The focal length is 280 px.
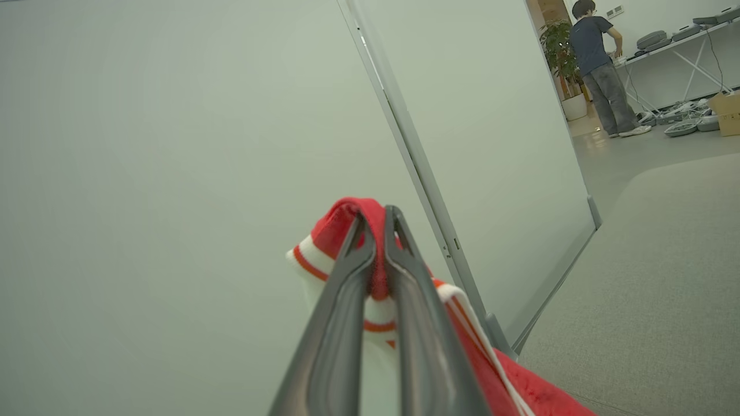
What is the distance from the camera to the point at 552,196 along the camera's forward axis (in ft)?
3.722

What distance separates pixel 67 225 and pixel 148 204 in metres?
0.100

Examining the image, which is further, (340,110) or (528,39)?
(528,39)

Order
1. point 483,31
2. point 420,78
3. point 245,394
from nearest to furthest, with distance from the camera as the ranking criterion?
1. point 245,394
2. point 420,78
3. point 483,31

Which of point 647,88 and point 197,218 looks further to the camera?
point 647,88

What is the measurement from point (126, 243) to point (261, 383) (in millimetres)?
324

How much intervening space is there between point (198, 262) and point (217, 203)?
10.2 centimetres

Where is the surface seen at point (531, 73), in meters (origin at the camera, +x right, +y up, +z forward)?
(0.658, 0.516, 1.148)

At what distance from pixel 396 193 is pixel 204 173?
16.63 inches

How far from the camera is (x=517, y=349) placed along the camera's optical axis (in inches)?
35.26

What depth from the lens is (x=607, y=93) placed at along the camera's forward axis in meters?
2.959

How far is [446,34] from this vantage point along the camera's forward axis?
873mm

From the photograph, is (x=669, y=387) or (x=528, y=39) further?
(x=528, y=39)

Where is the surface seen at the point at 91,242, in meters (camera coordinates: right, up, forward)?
(-0.400, -0.064, 0.379)

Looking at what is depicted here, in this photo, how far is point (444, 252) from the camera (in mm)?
784

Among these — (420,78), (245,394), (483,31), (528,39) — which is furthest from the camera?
(528,39)

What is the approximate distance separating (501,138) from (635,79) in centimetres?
326.3

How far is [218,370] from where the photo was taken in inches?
17.90

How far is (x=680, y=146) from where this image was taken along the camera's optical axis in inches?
84.29

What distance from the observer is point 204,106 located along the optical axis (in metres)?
0.481

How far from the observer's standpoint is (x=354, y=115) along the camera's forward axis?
2.160 feet

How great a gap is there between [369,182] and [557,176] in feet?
3.075

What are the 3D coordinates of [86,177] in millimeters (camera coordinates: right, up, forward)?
(-411, 29, 384)
